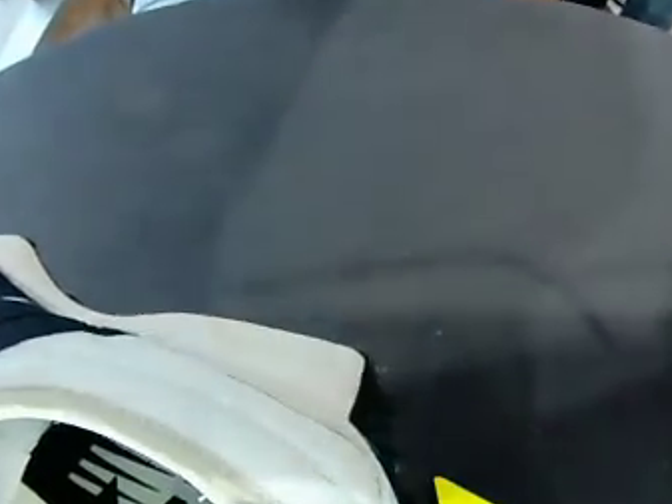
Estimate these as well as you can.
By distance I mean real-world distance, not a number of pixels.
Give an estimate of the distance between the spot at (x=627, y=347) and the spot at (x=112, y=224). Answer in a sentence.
The segment joining the spot at (x=627, y=347) and the spot at (x=112, y=224) has a length of 402 mm.
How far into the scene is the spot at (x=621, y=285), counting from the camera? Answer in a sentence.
Measured from the camera, the spot at (x=621, y=285) is 255 mm away.
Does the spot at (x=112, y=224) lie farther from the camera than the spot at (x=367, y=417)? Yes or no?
yes
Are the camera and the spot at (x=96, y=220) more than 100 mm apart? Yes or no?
yes
